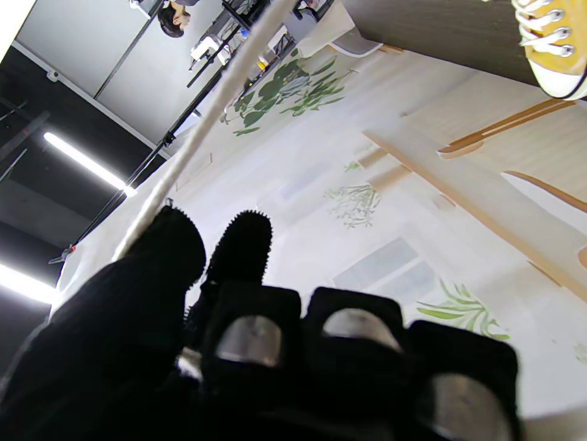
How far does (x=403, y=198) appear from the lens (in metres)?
0.423

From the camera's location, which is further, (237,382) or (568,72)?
(568,72)

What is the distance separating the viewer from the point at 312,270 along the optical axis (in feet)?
1.383

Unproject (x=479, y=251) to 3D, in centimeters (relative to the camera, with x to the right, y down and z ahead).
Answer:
(17.2, 3.0, 33.8)

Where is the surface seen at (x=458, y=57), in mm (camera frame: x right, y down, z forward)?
(233, -232, 529)

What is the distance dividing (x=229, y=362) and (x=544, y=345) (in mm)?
279

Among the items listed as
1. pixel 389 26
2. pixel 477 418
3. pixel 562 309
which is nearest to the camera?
pixel 477 418

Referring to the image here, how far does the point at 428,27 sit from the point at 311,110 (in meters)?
0.236

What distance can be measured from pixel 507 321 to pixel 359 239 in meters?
0.166

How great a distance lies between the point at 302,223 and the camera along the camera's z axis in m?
0.483

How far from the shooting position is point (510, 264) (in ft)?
1.040

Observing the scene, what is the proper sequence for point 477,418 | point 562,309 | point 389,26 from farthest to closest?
point 389,26, point 562,309, point 477,418

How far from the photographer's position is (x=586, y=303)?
0.897ft

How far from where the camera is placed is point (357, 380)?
0.268 feet

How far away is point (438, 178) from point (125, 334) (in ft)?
1.328

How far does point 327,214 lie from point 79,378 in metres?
0.417

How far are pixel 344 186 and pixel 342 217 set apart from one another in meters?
0.057

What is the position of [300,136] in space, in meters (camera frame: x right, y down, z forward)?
(0.010, -0.157, 0.651)

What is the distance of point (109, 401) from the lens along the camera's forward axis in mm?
67

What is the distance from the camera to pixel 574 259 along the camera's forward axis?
295 millimetres

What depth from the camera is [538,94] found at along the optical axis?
0.427 metres

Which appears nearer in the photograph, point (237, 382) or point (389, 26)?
point (237, 382)

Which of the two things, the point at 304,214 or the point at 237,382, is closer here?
the point at 237,382
